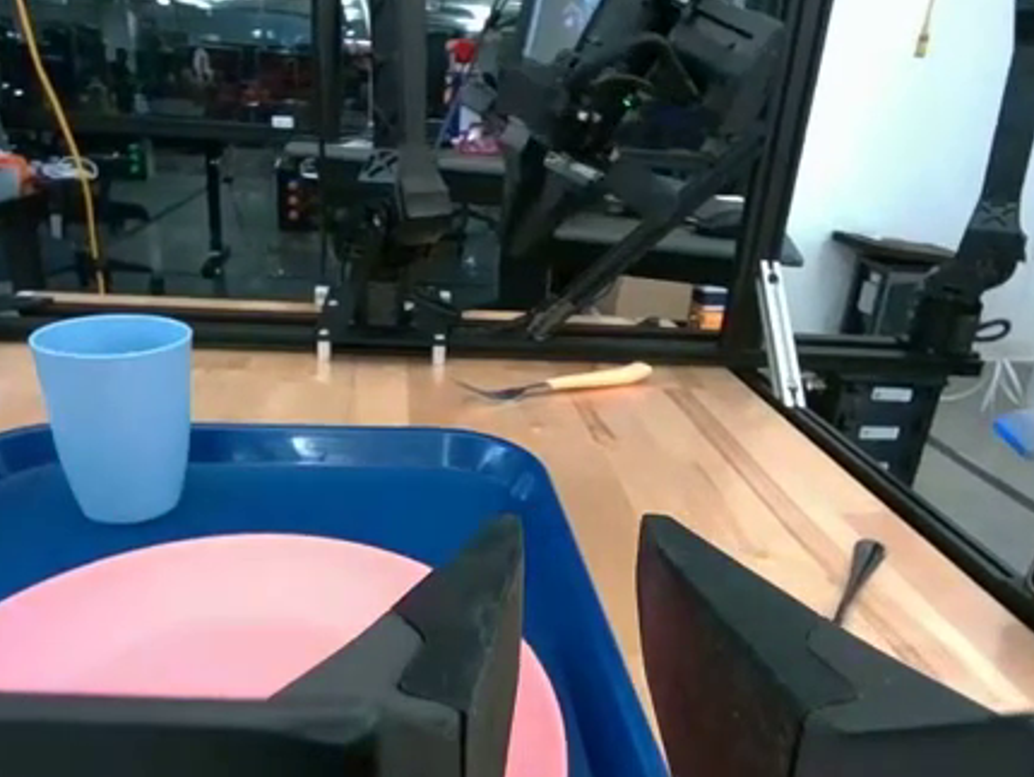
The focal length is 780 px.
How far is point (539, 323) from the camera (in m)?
0.795
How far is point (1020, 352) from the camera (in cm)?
336.3
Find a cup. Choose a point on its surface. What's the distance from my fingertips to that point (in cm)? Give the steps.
Where the fingertips would meet: at (576, 547), depth ≈ 11.0 cm
Cup: at (121, 436), depth ≈ 41.4 cm
Ahead = object depth − fingertip depth = 41.4 − 11.0 = 30.4 cm
Right of the fingertips ≈ -21.5 cm
Down from the fingertips ≈ -0.5 cm
Distance = √(ahead² + right² + down²) = √(30.4² + (-21.5)² + (-0.5)²) = 37.2 cm
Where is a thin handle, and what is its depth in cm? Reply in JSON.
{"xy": [633, 371], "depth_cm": 74.6}
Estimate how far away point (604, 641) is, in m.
0.343
